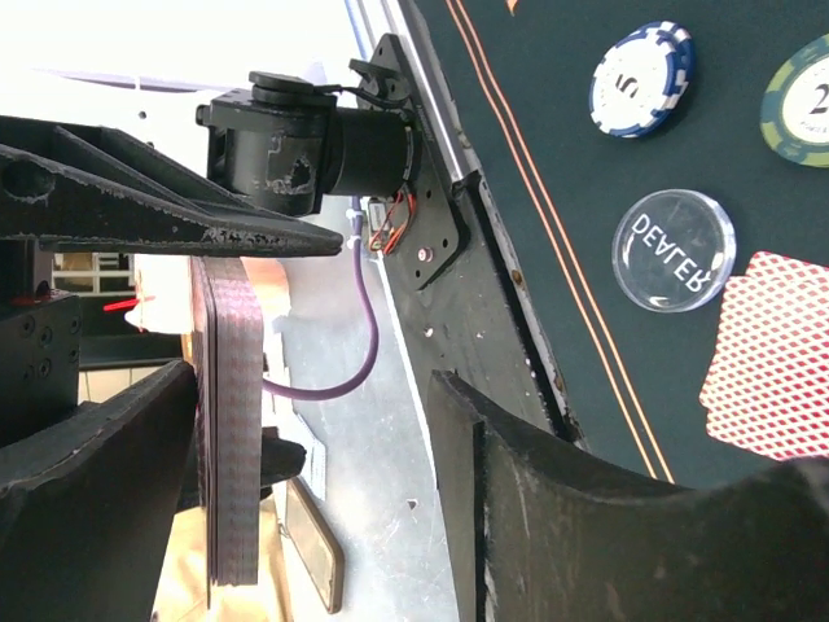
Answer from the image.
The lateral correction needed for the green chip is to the right.
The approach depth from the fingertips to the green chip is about 7.8 cm.
